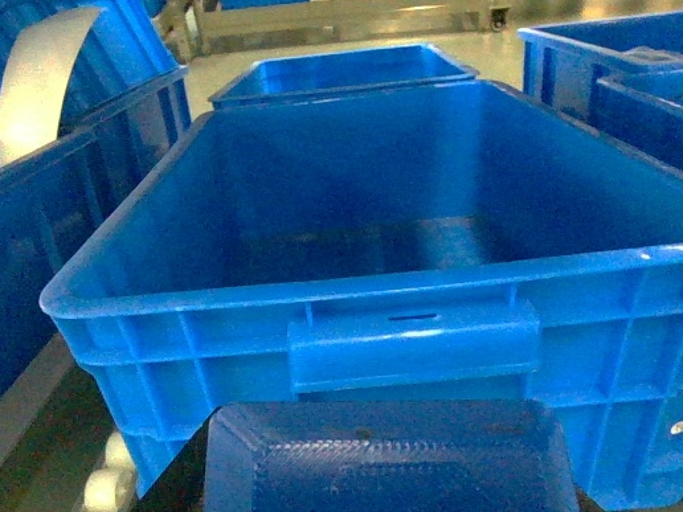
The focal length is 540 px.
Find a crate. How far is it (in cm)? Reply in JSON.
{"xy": [289, 80], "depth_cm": 97.5}
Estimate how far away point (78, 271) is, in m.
0.254
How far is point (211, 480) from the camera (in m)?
0.066
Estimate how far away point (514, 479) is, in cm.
6.1
